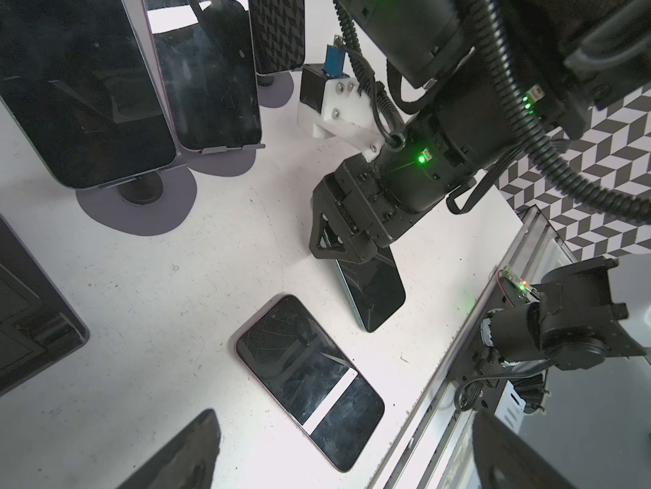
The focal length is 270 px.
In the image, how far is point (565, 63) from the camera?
120 mm

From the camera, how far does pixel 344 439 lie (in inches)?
9.12

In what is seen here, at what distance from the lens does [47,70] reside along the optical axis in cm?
16.5

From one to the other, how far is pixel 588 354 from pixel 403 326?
6.58 inches

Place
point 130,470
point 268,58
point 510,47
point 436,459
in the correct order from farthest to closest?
point 268,58
point 436,459
point 130,470
point 510,47

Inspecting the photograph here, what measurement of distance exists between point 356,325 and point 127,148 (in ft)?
0.770

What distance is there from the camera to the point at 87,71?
175 mm

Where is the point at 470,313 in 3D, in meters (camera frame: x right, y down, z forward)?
(0.198, 0.087, 0.355)

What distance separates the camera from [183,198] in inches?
10.58

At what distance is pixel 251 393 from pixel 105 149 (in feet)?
0.636

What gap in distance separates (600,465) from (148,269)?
0.599 meters

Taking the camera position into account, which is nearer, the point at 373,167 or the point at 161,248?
the point at 373,167

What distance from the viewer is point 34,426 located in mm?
175

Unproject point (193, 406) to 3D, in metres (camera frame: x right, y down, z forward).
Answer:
(-0.100, 0.117, 0.207)

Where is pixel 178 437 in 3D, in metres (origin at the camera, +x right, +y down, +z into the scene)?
(-0.038, 0.047, 0.070)

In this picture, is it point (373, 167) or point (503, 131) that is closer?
point (503, 131)

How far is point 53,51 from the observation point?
0.164m

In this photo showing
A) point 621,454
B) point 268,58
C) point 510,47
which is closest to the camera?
point 510,47

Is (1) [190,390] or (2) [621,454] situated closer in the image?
(1) [190,390]

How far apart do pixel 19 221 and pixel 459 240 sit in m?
0.461

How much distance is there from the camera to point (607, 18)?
9.9 centimetres

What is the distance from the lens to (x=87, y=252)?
224 millimetres

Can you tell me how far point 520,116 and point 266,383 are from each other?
0.776ft
